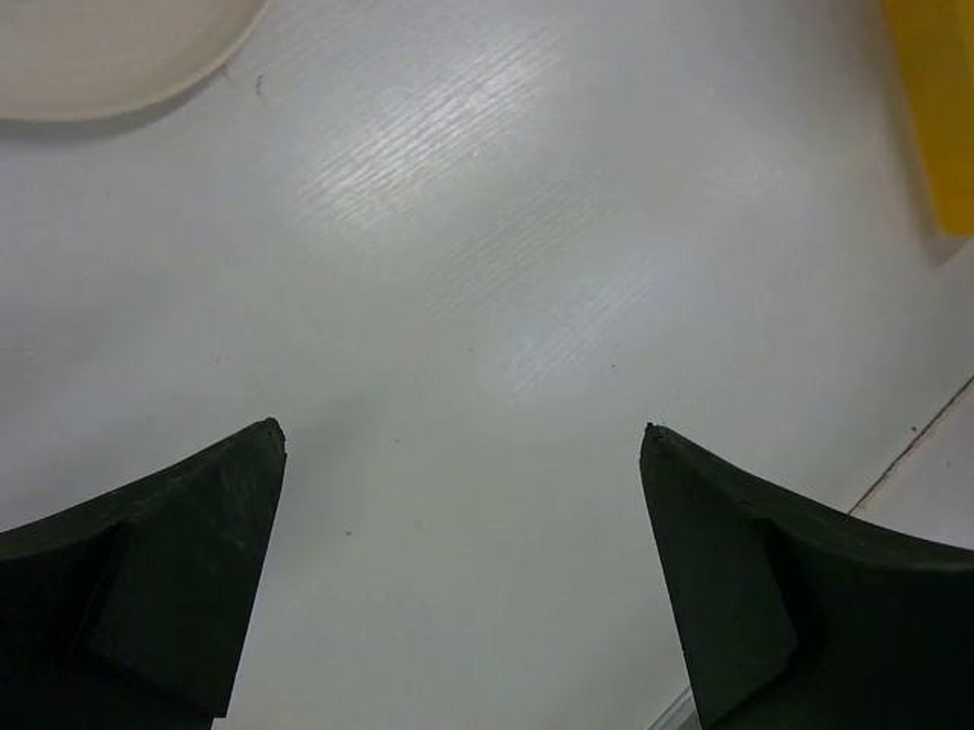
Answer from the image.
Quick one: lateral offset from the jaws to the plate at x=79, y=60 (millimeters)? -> left: 149
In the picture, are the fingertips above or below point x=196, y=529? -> above
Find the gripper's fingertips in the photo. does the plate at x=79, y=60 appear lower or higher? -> higher
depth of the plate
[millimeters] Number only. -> 224
